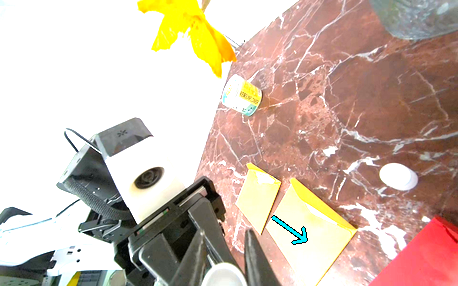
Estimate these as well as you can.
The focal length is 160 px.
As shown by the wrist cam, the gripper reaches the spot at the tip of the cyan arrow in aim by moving down.
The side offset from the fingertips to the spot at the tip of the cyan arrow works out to 12.5 cm right.
